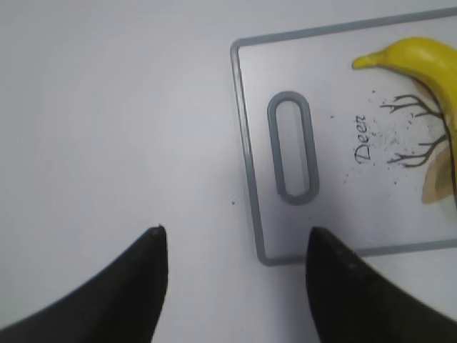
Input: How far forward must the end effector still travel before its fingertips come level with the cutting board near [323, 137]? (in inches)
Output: I'd say 8.8in.
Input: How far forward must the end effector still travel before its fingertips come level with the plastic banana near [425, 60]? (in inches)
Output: I'd say 8.3in.
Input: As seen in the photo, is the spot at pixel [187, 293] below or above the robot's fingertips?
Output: The spot at pixel [187, 293] appears below the robot's fingertips in the photo.
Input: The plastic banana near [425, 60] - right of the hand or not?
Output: yes
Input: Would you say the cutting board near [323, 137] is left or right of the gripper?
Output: The cutting board near [323, 137]? right.
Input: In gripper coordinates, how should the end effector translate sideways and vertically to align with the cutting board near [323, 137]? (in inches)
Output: Go 3.4in right and 1.0in down.
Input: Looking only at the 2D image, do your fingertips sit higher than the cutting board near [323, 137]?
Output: No.
